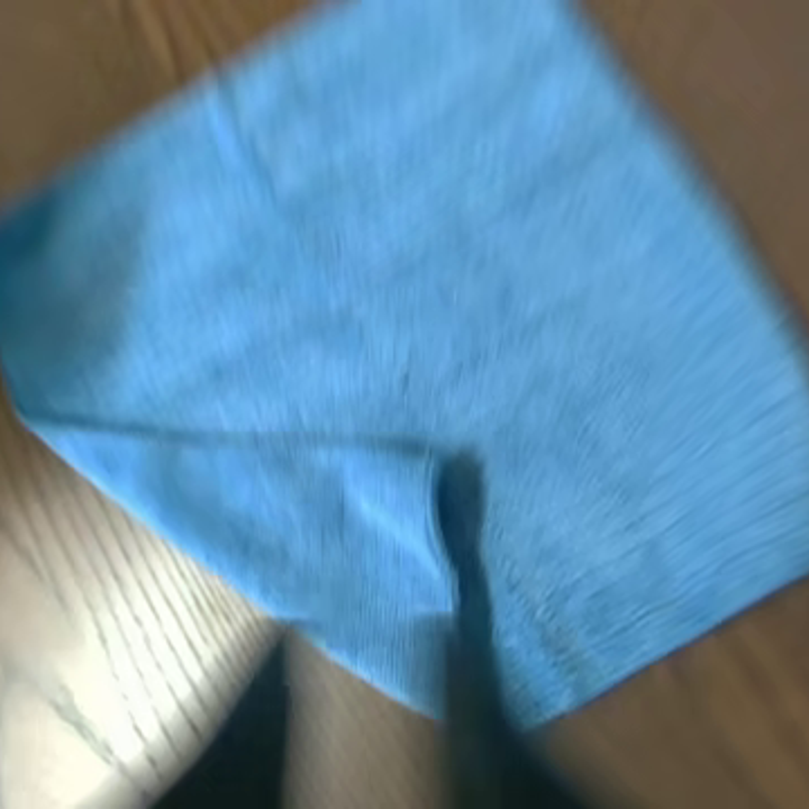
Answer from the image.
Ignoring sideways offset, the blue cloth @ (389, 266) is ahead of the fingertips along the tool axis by 226 millimetres.
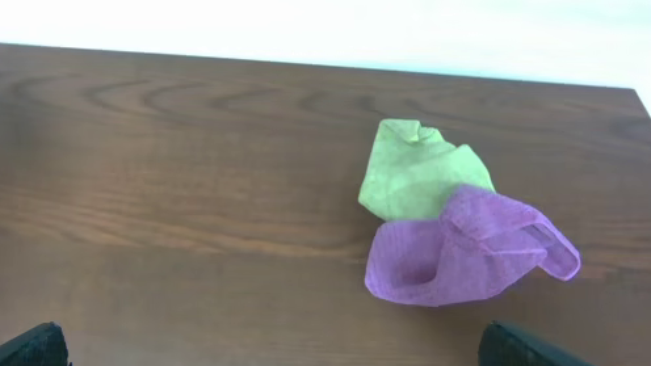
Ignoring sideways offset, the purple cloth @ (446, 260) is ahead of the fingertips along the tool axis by 335 millimetres.
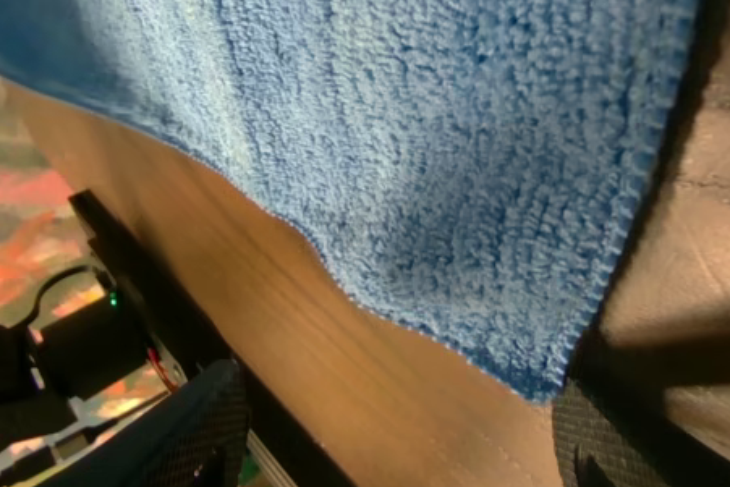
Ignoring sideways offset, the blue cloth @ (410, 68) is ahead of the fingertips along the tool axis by 14 millimetres.
